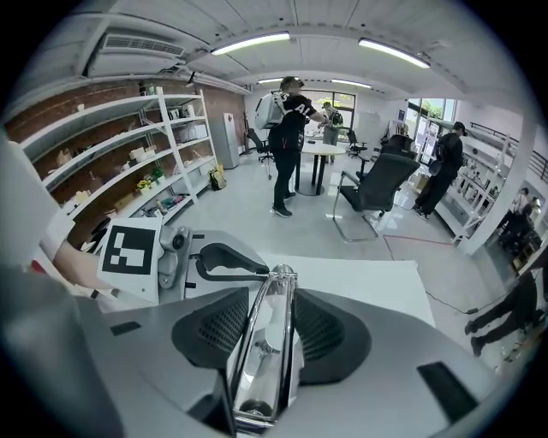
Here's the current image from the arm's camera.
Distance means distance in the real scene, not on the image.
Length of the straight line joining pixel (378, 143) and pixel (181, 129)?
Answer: 21.2 feet.
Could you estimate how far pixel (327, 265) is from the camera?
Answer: 1.4 feet.
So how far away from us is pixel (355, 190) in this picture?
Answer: 4.3 feet.
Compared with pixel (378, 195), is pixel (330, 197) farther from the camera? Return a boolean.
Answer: True
